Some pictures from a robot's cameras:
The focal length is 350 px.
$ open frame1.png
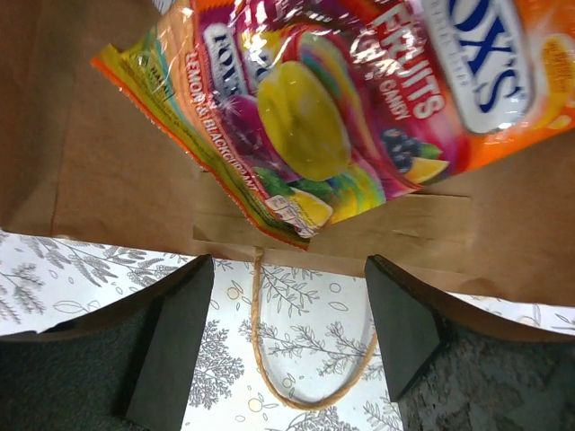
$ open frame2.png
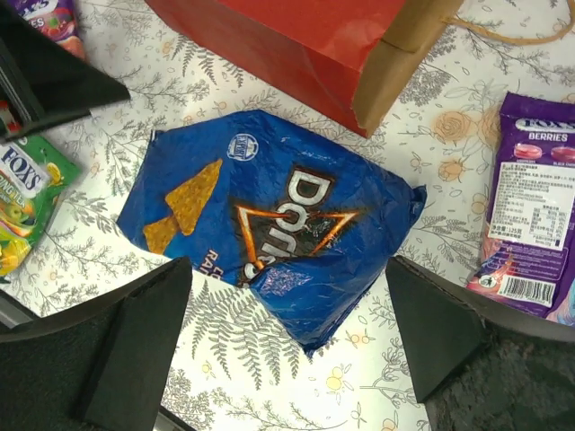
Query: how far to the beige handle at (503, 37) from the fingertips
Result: 29.3 centimeters.
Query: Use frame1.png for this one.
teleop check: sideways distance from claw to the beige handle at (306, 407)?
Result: Right 1.1 centimeters.
